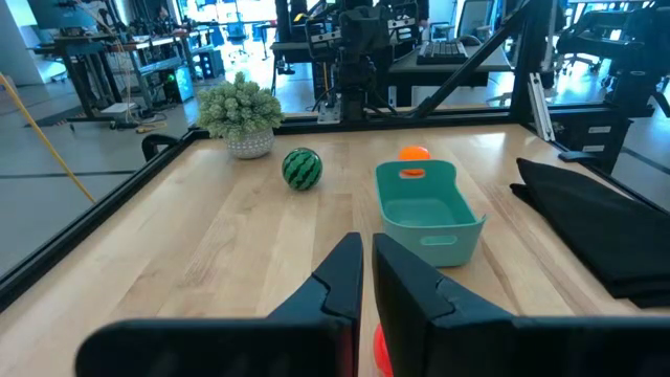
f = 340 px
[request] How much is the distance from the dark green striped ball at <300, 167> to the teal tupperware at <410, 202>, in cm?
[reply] 16.3 centimetres.
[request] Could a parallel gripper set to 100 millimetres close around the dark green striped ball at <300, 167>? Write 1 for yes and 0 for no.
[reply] 1
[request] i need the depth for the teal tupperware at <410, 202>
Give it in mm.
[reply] 459 millimetres.
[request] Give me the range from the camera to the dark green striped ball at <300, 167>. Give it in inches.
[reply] 19.3 inches.
